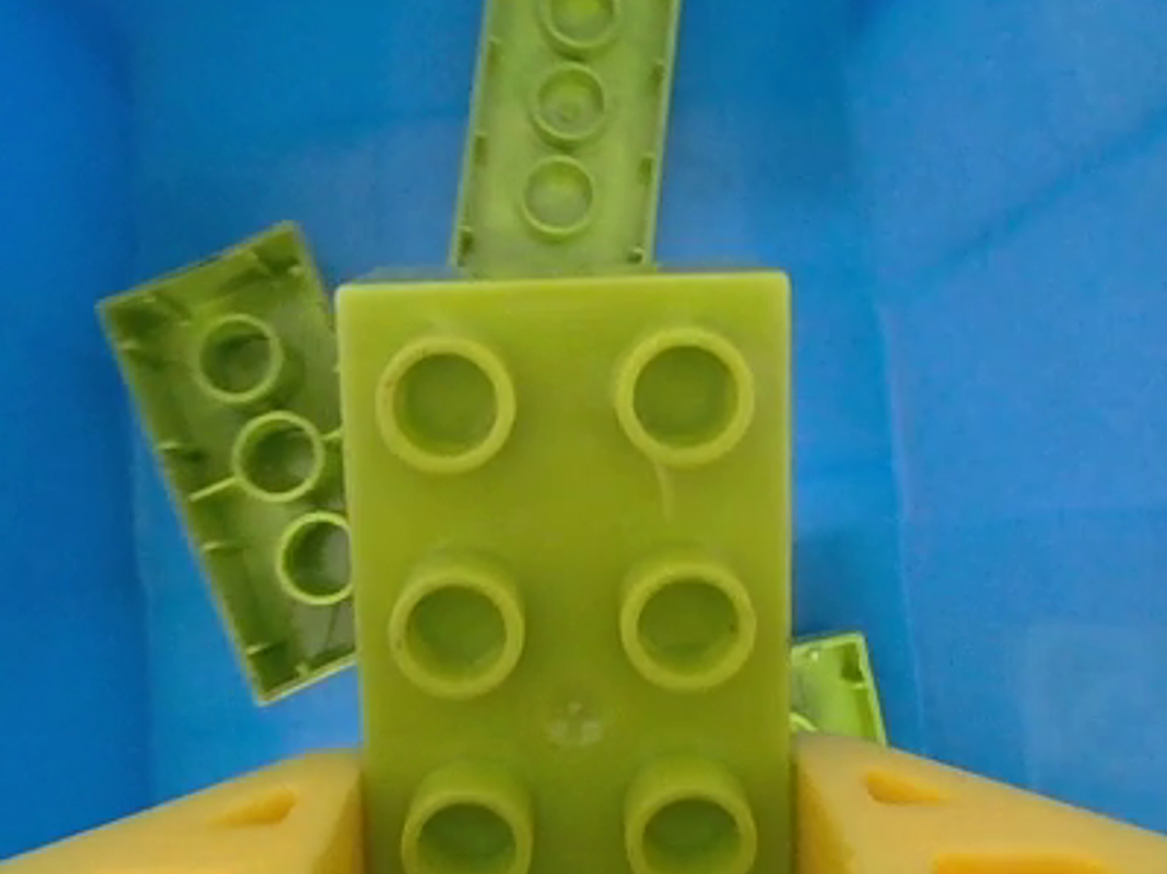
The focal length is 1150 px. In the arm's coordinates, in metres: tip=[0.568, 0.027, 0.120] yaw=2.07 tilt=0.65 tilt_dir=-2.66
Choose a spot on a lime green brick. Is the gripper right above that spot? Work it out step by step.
Lime green brick: at (567, 441)
Going straight down, the gripper lands at: (580, 795)
Gap right in the picture ≈ 0.000 m
Gap up in the picture ≈ 0.026 m
Picture right, in the arm's axes = (cos(yaw), sin(yaw)) = (cos(2.07), sin(2.07)) = (-0.479, 0.878)
Picture up, in the arm's axes = (-sin(yaw), cos(yaw)) = (-0.878, -0.479)
Move = gap right × picture right + gap up × picture up = 0.000 × (-0.479, 0.878) + 0.026 × (-0.878, -0.479) = (-0.023, -0.012) m
New position = tip + move = (0.568, 0.027) + (-0.023, -0.012) = (0.545, 0.015) m
Length of the move = √((-0.023)² + (-0.012)²) = 0.026 m
Lined up (within 0.02 m)? 0.026 ≥ 0.02, so no
